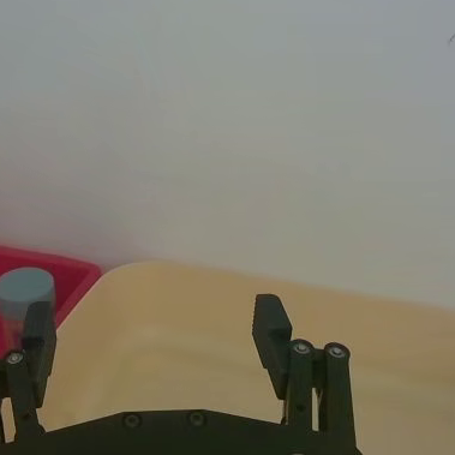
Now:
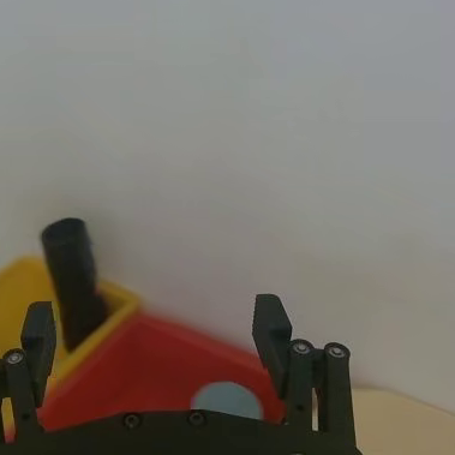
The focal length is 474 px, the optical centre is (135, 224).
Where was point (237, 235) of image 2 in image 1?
[30, 147]
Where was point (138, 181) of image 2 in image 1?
out of view
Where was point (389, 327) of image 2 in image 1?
[152, 205]
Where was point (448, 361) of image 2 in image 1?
[193, 224]
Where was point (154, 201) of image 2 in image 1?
out of view
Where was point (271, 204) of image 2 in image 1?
[54, 111]
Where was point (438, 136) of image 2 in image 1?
[158, 34]
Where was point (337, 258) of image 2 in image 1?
[108, 151]
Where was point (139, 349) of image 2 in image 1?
out of view
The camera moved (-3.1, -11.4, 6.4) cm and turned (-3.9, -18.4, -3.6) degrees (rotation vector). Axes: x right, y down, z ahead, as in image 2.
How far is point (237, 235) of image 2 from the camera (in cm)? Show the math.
Match in image 1: (30, 147)
Lens distortion: small
Without the rotation = (30, 147) rotated by (3.9, 18.4, 3.6) degrees = (190, 113)
Disparity in y = 113 - 235 = -122 px
Pixels from centre = 113 - 224 = -111 px
Depth = (focal length * move down - pixels from centre * move ahead) / disparity = (474 * (-11.4) - (-111) * 6.4) / (-122) = (-5403.6 - (-710.4)) / (-122) = -4693.2 / (-122) = 38.5 cm
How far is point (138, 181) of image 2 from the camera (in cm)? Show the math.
Match in image 1: out of view, so can't triangulate
Depth by eye: about 42.3 cm
